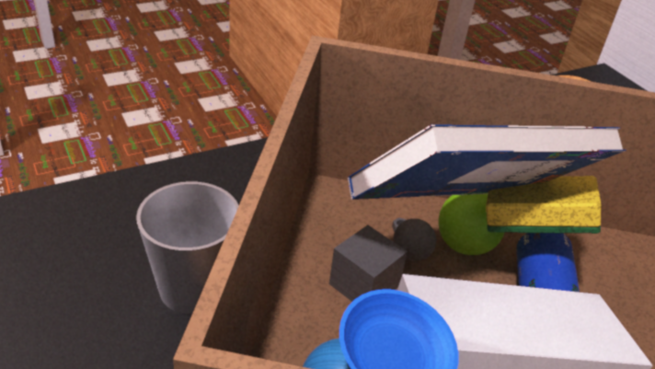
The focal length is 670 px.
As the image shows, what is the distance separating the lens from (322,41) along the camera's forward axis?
0.67 metres

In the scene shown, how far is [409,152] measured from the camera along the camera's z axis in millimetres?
496

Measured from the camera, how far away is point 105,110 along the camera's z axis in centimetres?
208.5

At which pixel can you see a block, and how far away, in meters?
[366,264], 0.603 meters

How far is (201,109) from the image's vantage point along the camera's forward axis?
2138 mm

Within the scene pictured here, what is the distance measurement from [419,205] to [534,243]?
0.14 metres

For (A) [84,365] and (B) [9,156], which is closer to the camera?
(A) [84,365]

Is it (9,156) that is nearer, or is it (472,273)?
(472,273)

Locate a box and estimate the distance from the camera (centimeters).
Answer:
[534, 337], 48.7 centimeters

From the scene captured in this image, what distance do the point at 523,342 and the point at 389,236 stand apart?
245 mm

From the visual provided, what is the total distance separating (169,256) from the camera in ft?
1.79

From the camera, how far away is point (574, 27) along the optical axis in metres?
2.10

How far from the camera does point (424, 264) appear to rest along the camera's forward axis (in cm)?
67.7

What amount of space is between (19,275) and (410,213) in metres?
0.40

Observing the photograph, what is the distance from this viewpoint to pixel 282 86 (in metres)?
2.04

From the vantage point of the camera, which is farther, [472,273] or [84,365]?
[472,273]

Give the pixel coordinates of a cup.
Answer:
[184, 226]

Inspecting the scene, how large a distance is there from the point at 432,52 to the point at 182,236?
2.10 metres

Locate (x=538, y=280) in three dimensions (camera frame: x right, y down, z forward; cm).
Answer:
(19.1, 8.6, 60.9)

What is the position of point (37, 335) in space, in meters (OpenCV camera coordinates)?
(-0.247, 0.128, 0.574)
